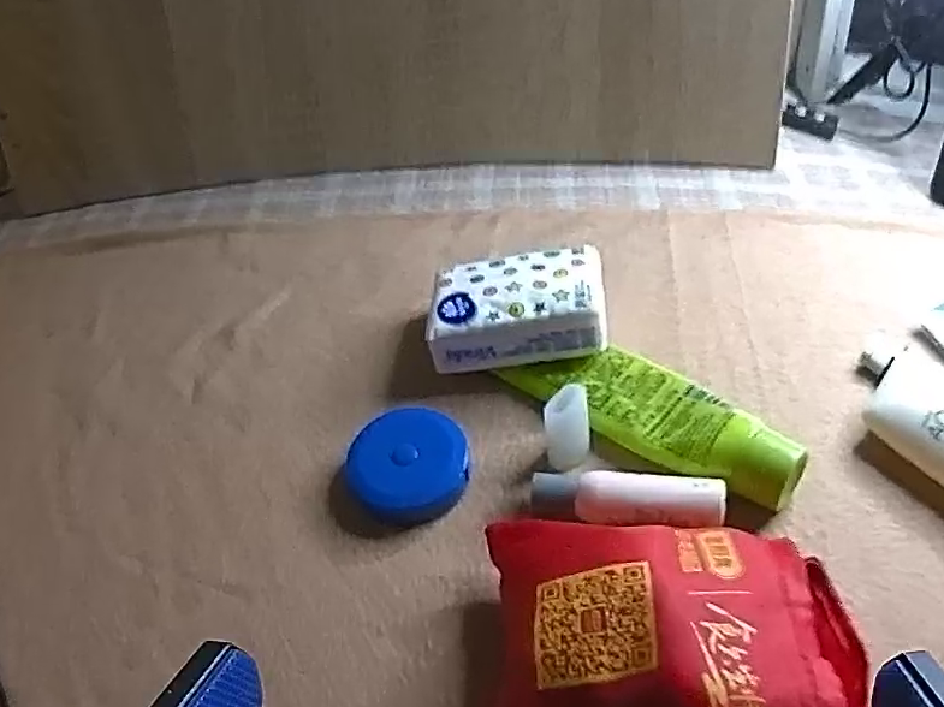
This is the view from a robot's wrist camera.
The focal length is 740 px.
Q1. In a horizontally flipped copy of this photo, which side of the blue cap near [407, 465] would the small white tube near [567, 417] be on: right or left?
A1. left

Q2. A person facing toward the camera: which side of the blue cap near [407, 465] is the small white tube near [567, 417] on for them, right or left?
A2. left

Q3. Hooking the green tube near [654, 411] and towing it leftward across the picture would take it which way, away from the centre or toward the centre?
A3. toward the centre

